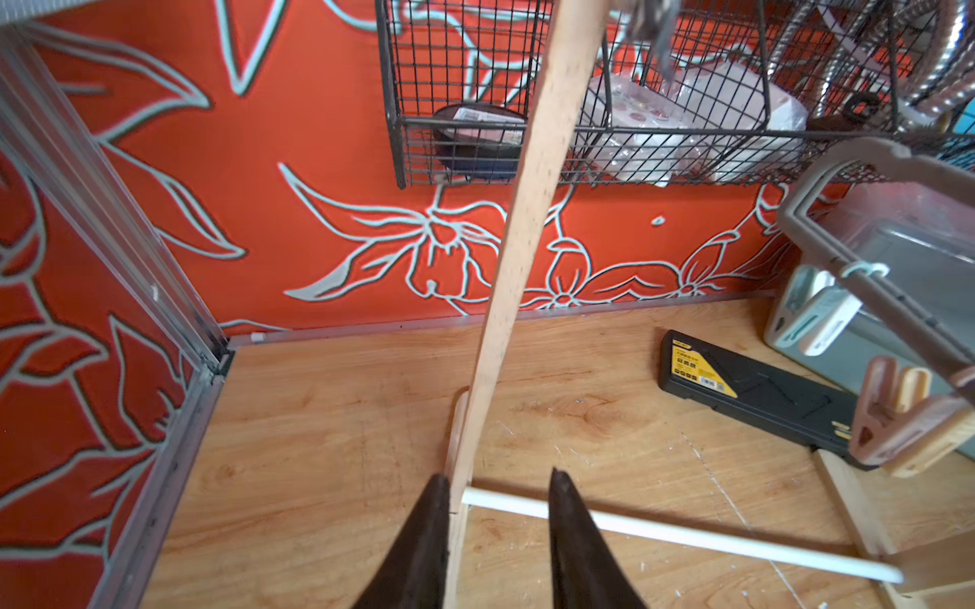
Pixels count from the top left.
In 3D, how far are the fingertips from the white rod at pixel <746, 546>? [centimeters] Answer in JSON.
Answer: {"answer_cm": 38.4}
